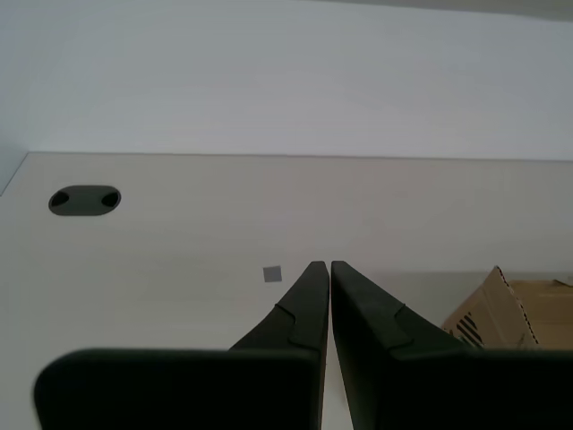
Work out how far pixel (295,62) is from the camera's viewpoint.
49.4 centimeters
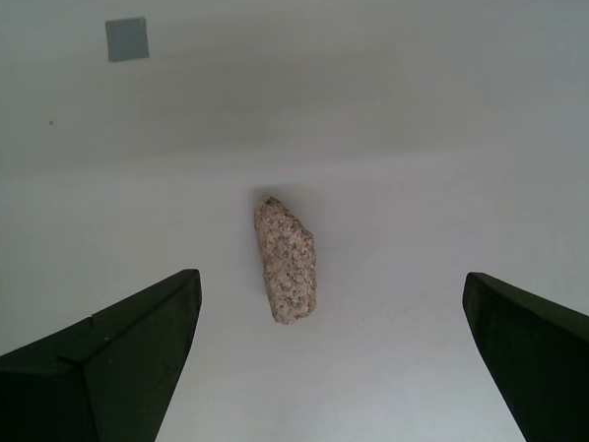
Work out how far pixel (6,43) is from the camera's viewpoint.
23.2 centimeters
